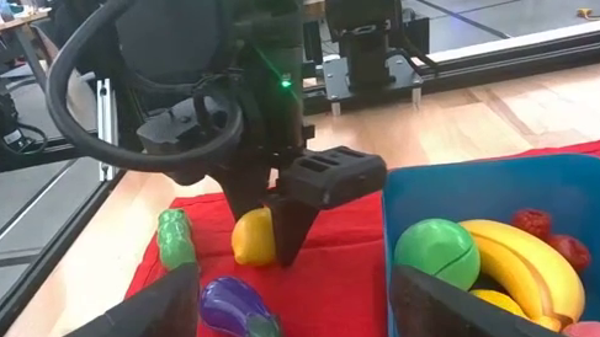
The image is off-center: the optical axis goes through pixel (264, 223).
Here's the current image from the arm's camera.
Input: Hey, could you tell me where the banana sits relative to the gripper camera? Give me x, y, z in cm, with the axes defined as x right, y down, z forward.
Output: 15.0, 2.7, 22.1
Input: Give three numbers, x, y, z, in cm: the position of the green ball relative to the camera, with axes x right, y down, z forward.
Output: 10.0, 1.9, 22.8
